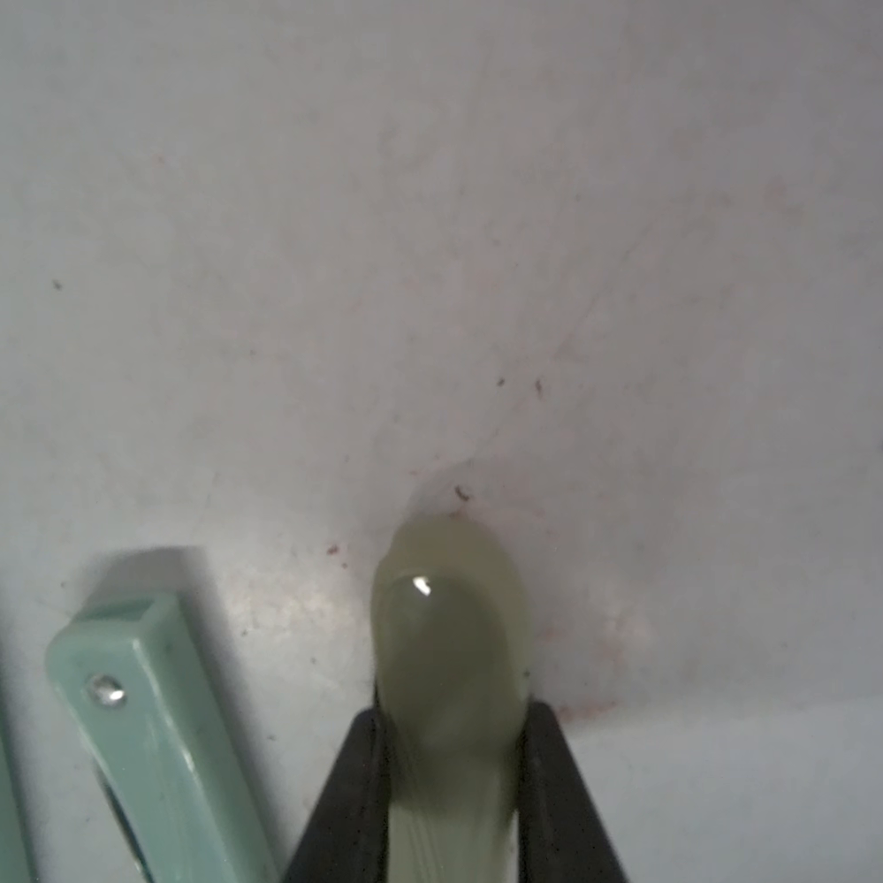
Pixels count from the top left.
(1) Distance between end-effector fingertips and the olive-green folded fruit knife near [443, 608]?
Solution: 27 millimetres
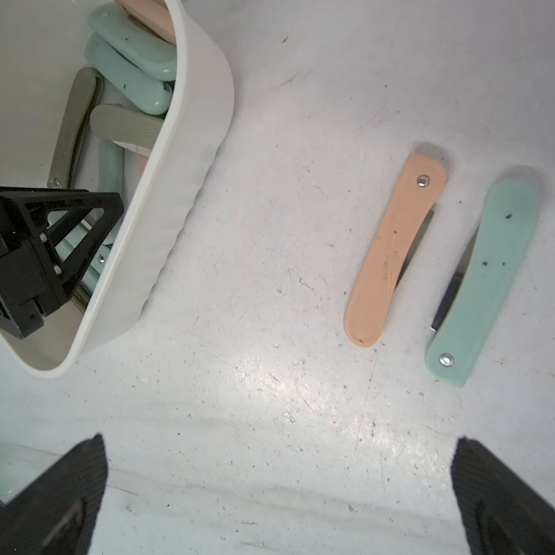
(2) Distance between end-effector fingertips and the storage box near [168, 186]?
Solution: 147 millimetres
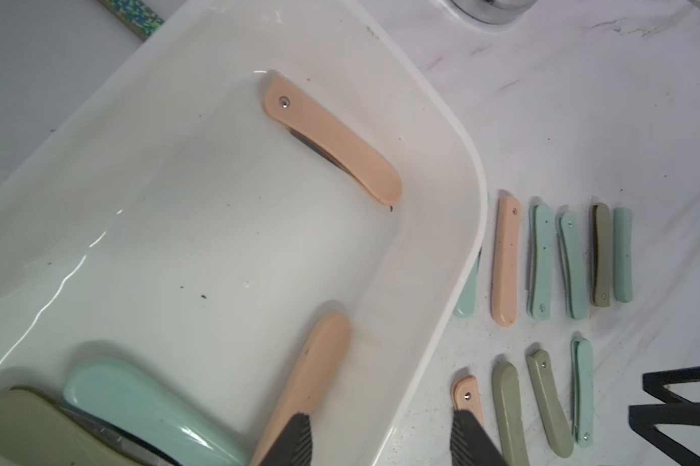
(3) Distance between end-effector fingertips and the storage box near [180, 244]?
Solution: 127 millimetres
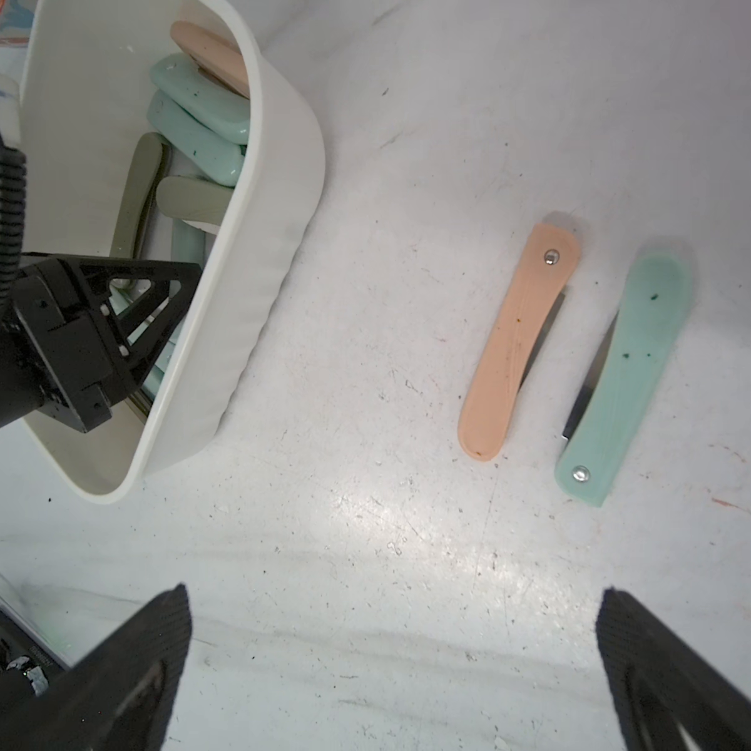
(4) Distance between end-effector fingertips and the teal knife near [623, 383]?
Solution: 123 millimetres
